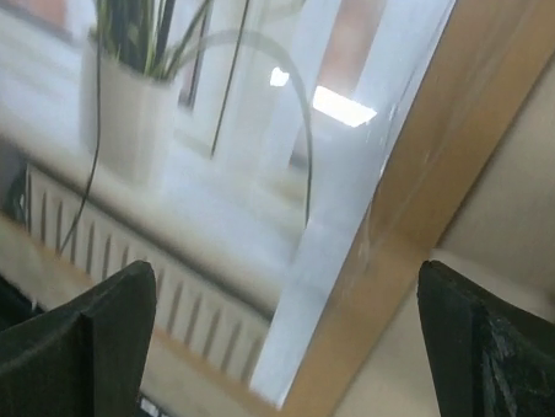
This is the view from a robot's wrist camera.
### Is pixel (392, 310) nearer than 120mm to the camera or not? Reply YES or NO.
NO

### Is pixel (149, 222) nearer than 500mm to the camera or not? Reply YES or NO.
YES

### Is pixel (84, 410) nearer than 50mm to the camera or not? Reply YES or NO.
NO

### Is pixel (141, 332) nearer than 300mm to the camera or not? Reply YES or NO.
YES

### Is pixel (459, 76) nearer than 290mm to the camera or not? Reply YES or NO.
YES

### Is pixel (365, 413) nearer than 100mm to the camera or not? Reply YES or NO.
NO

